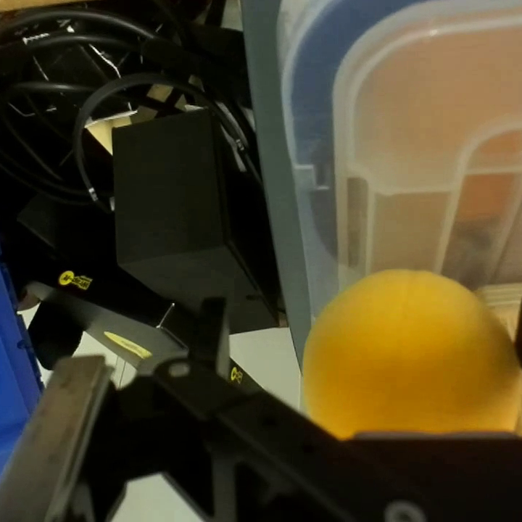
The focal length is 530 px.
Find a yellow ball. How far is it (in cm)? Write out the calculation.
Position in the image: (411, 354)
Opposite edges: (303, 356), (515, 348)
Size in the image = √((515 - 303)² + (356 - 348)²) = 212 px
True size ≈ 6.2 cm
Distance = focal length · true size / size in the image = 530 · 6.2 / 212 = 15.5 cm
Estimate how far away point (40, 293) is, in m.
0.412
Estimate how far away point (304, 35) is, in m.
0.123
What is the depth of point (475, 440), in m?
0.095
